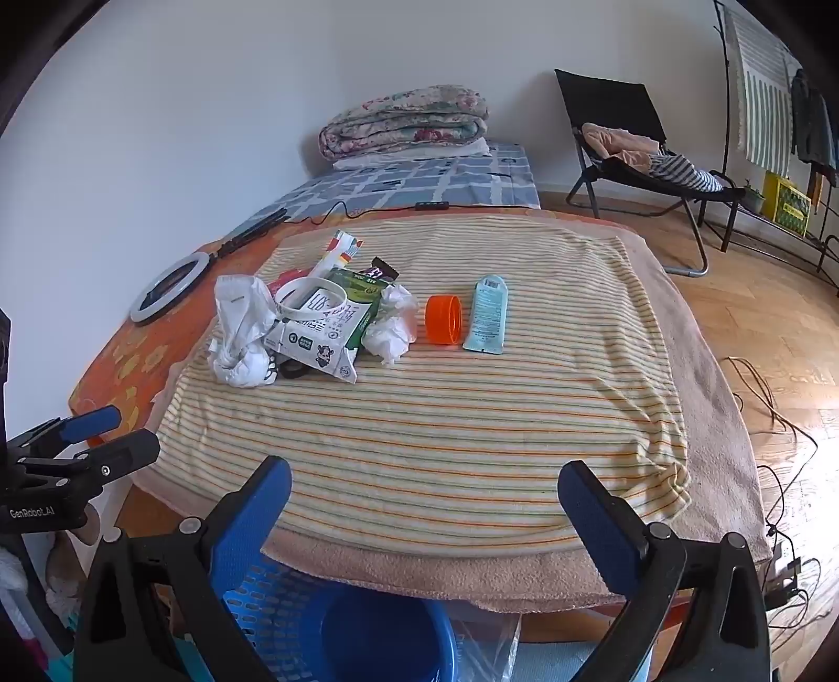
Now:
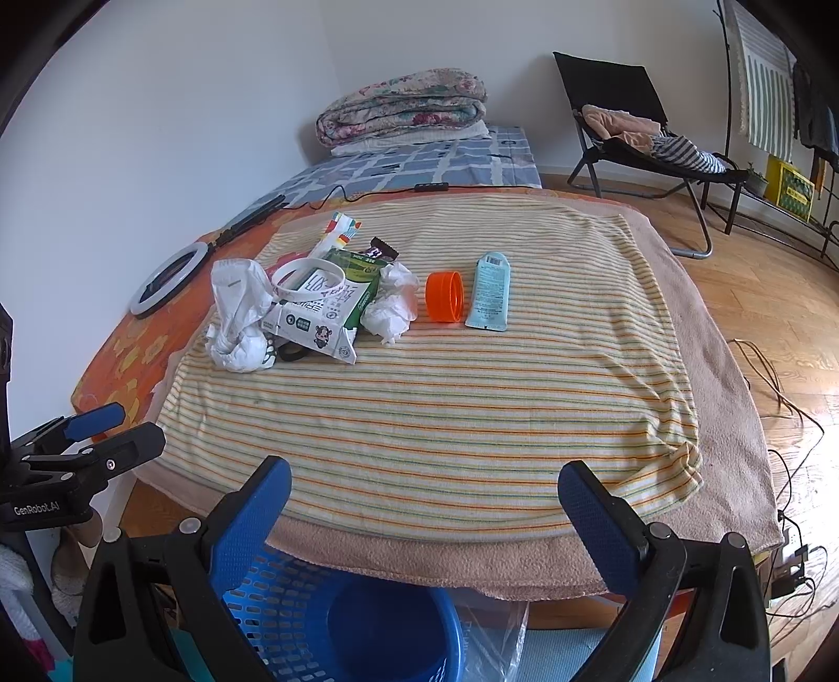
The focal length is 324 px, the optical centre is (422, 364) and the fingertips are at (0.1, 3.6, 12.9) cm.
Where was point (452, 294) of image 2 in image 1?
[451, 317]
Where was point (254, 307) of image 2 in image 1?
[257, 324]
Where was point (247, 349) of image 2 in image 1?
[250, 365]
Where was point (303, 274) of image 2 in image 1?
[305, 293]
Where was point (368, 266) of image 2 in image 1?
[369, 286]
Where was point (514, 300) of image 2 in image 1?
[510, 323]
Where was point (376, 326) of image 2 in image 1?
[376, 347]
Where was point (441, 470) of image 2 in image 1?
[438, 488]
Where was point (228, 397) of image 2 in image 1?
[229, 412]
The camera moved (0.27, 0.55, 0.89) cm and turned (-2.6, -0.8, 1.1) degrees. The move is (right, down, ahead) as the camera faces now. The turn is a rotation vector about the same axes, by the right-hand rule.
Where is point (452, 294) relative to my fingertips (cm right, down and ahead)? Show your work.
Match in image 1: (451, 317)
Lens distortion: small
With the camera's turn undone = (451, 317) rotated by (2.6, 0.8, -1.1) degrees = (455, 301)
Shift in y = 301 − 294 = 7 px, too small to triangulate
Depth ≈ 29.4 cm
Right of the camera ≈ 2.8 cm
Down from the camera ≈ -6.5 cm
From the fingertips = (right, down, depth) − fingertips = (2.8, -6.5, 29.4) − (0.1, 3.6, 12.9) = (2.7, -10.1, 16.5) cm
Is that point where the fingertips would close? no
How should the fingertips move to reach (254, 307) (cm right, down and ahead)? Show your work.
Match in image 1: (257, 324)
Lens distortion: too large to triangulate
Depth ≈ 27.4 cm
Right of the camera ≈ -16.0 cm
Down from the camera ≈ -5.4 cm
From the fingertips = (right, down, depth) − fingertips = (-16.0, -5.4, 27.4) − (0.1, 3.6, 12.9) = (-16.1, -9.0, 14.5) cm
Is that point where the fingertips would close? no
